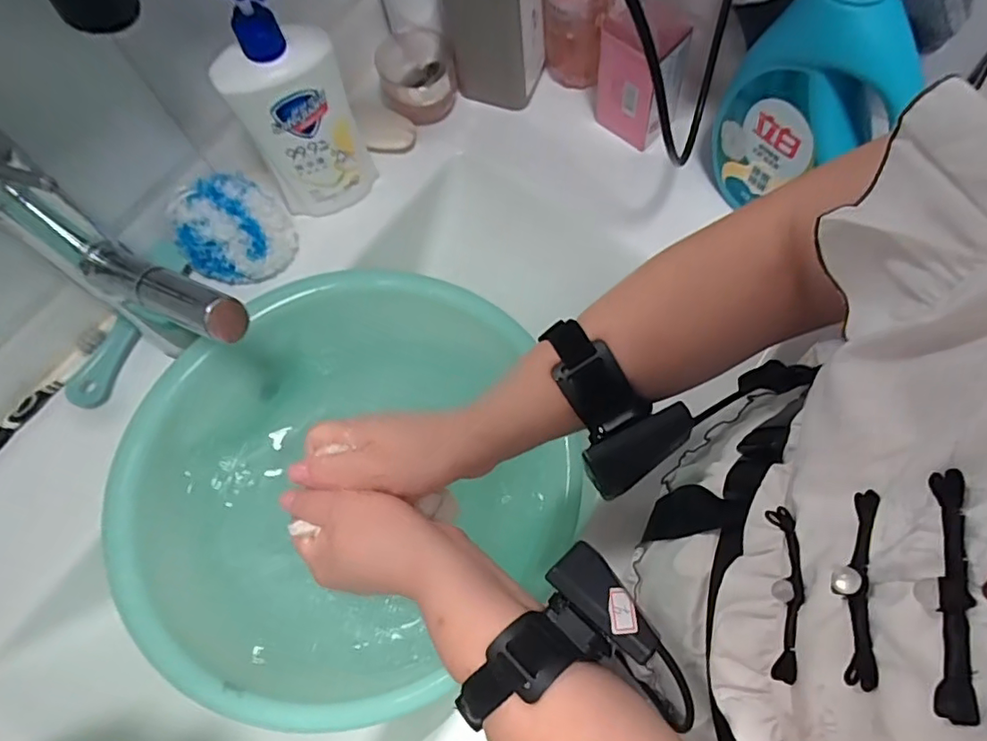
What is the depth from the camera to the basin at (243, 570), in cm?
49.4
